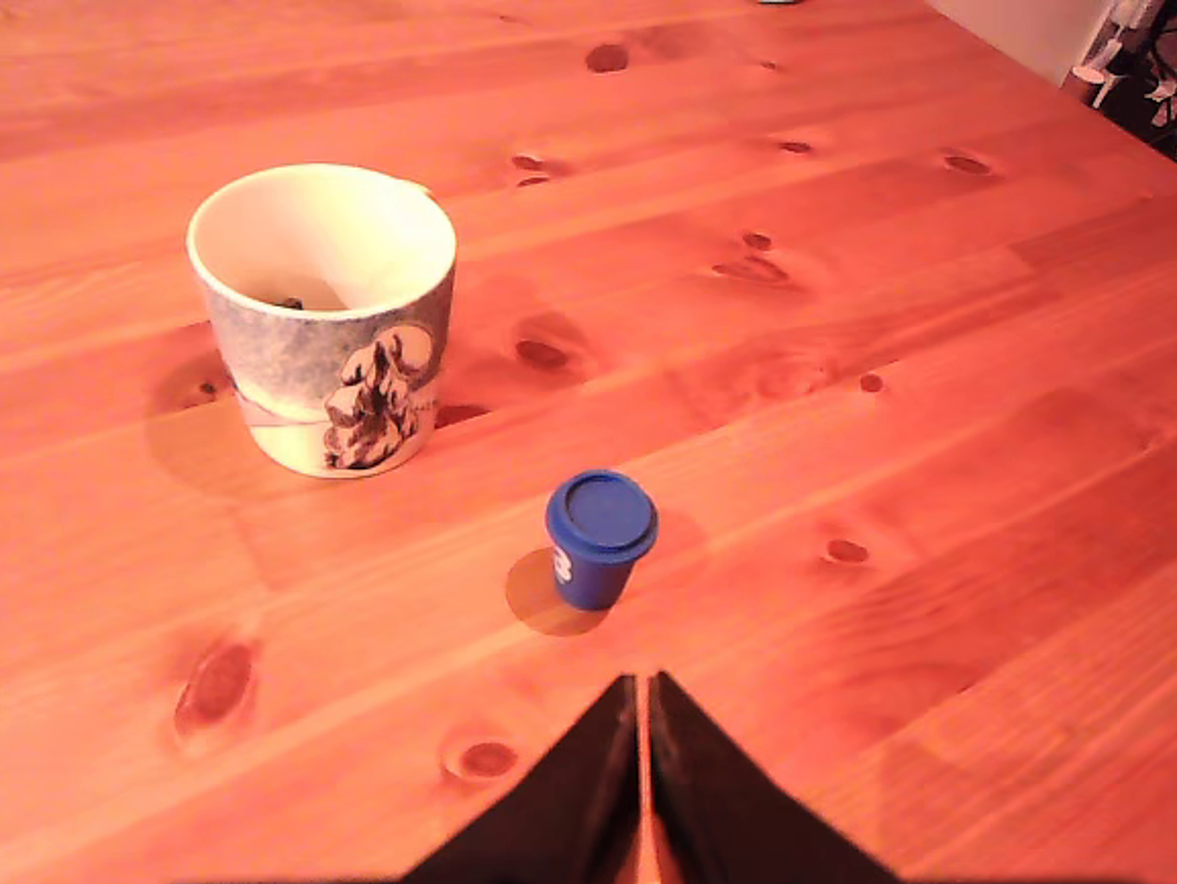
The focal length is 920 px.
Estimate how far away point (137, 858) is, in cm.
24.5
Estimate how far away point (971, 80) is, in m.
0.643
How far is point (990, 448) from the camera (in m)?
0.401
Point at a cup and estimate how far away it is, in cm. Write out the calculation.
Location: (323, 260)
Opposite edges: (321, 164), (321, 476)
Size in the image = 476 - 164 = 312 px
Real size ≈ 10.9 cm
Distance = focal length × real size / size in the image = 920 × 10.9 / 312 = 32.1 cm
